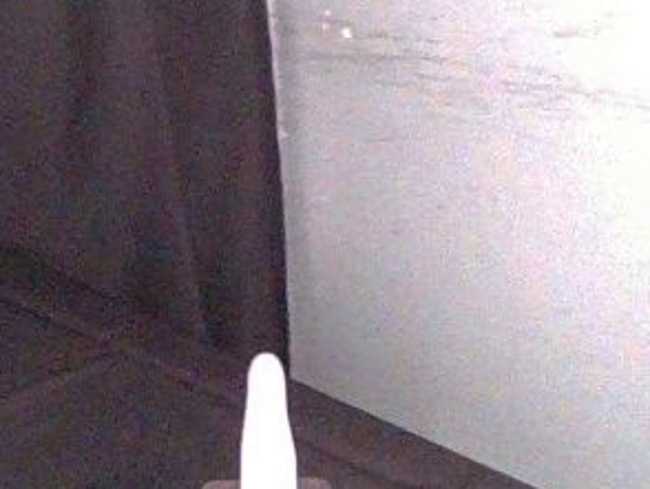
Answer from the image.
Question: Which is the closer of the two, pixel (49, 306) or pixel (91, 144)?
Answer: pixel (49, 306)

Question: Now find how far pixel (23, 180) is from pixel (7, 213). Report lengths in inches.
Answer: 1.5 inches

Question: What's the 3D distance pixel (394, 417) to pixel (255, 224) (inches)?
Answer: 10.0 inches

